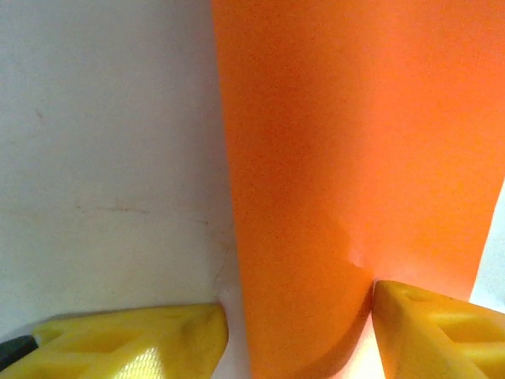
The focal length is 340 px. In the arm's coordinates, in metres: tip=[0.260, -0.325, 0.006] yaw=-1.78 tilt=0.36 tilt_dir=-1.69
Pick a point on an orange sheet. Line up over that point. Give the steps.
Orange sheet: pixel (374, 84)
Spot straight below the gripper: (279, 298)
Gap right in the picture ≈ 0.017 m
Gap up in the picture ≈ 0.059 m
Picture right, in the arm's axes = (cos(yaw), sin(yaw)) = (cos(-1.78), sin(-1.78)) = (-0.208, -0.978)
Picture up, in the arm's axes = (-sin(yaw), cos(yaw)) = (0.978, -0.208)
Move = gap right × picture right + gap up × picture up = 0.017 × (-0.208, -0.978) + 0.059 × (0.978, -0.208) = (0.054, -0.029) m
Target = tip + move = (0.260, -0.325) + (0.054, -0.029) = (0.314, -0.354) m
Length of the move = √(0.054² + (-0.029)²) = 0.061 m
Lined up before moving (within 0.02 m)? 0.061 ≥ 0.02, so no
